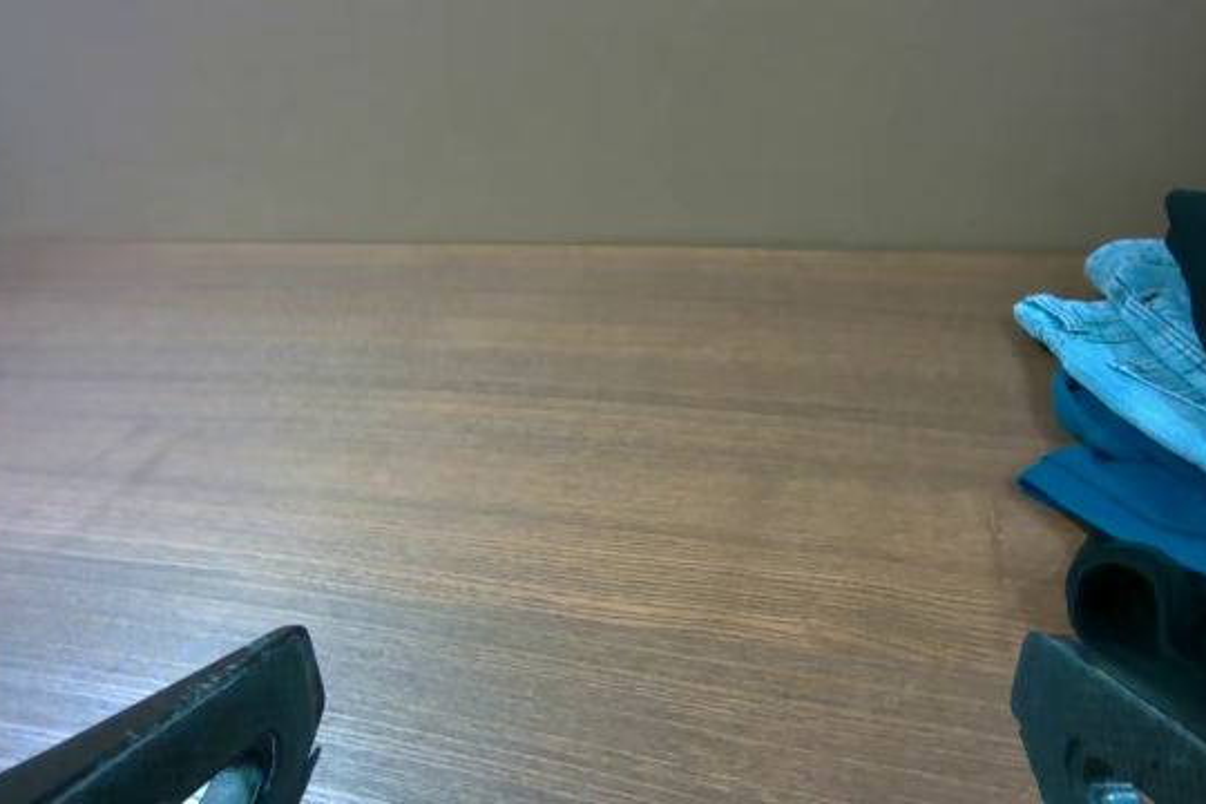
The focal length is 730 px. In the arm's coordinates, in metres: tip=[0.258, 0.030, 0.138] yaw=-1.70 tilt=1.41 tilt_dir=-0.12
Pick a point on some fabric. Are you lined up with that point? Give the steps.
Fabric: at (1115, 481)
Where the gripper would land, going straight down: below the picture
Gap right in the picture ≈ 0.180 m
Gap up in the picture ≈ 0.184 m
Picture right, in the arm's axes = (cos(yaw), sin(yaw)) = (cos(-1.70), sin(-1.70)) = (-0.129, -0.992)
Picture up, in the arm's axes = (-sin(yaw), cos(yaw)) = (0.992, -0.129)
Move = gap right × picture right + gap up × picture up = 0.180 × (-0.129, -0.992) + 0.184 × (0.992, -0.129) = (0.159, -0.202) m
Goal = tip + move = (0.258, 0.030) + (0.159, -0.202) = (0.417, -0.172) m
Distance to move = √(0.159² + (-0.202)²) = 0.257 m
Lined up (within 0.02 m)? 0.257 ≥ 0.02, so no
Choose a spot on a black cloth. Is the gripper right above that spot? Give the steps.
Black cloth: at (1169, 621)
Where the gripper would land, going straight down: below the picture
Gap right in the picture ≈ 0.162 m
Gap up in the picture ≈ 0.109 m
Picture right, in the arm's axes = (cos(yaw), sin(yaw)) = (cos(-1.70), sin(-1.70)) = (-0.129, -0.992)
Picture up, in the arm's axes = (-sin(yaw), cos(yaw)) = (0.992, -0.129)
Move = gap right × picture right + gap up × picture up = 0.162 × (-0.129, -0.992) + 0.109 × (0.992, -0.129) = (0.087, -0.175) m
Goal = tip + move = (0.258, 0.030) + (0.087, -0.175) = (0.345, -0.145) m
Distance to move = √(0.087² + (-0.175)²) = 0.195 m
Lined up (within 0.02 m)? 0.195 ≥ 0.02, so no
